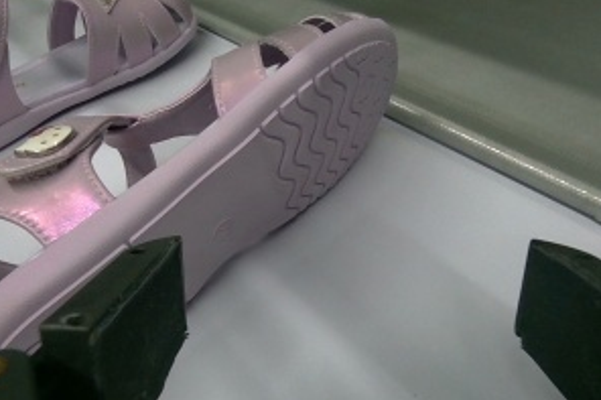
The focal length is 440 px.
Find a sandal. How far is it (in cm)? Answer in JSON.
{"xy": [283, 122], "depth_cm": 13.4}
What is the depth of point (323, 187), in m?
0.179
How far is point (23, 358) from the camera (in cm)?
6.1
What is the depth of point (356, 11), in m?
0.286
